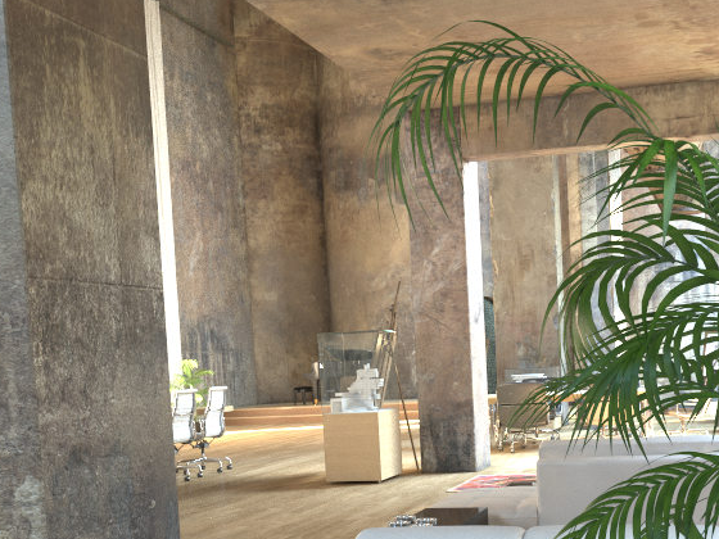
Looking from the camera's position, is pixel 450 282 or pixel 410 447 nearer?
pixel 450 282

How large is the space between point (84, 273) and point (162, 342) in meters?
0.71

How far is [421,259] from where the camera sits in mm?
12176

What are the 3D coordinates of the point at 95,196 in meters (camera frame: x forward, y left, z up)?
(5.25, 1.16, 0.31)

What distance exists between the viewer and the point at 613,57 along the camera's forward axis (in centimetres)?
1037

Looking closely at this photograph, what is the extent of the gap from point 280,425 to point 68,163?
1891 centimetres

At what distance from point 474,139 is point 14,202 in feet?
25.8

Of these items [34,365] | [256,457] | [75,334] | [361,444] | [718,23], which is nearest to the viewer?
[34,365]

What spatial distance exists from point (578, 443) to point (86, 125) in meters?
3.13

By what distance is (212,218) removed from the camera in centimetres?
2615

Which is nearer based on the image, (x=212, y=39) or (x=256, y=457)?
(x=256, y=457)

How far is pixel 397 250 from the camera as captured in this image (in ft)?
86.4

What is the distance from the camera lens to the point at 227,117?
1079 inches

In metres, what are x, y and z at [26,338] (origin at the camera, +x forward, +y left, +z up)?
(4.69, 1.33, -0.29)

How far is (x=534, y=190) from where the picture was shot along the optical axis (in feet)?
61.9

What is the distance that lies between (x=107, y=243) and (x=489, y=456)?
793 centimetres

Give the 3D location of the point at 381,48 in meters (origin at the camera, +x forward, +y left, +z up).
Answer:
(9.89, -0.21, 1.83)

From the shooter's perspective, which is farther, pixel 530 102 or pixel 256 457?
pixel 256 457

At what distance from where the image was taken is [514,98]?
1186 centimetres

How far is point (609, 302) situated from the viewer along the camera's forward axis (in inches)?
765

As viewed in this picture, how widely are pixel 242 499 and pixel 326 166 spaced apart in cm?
1823

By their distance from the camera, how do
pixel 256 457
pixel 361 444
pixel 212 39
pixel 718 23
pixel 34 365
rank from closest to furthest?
1. pixel 34 365
2. pixel 718 23
3. pixel 361 444
4. pixel 256 457
5. pixel 212 39

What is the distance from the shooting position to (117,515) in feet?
16.8
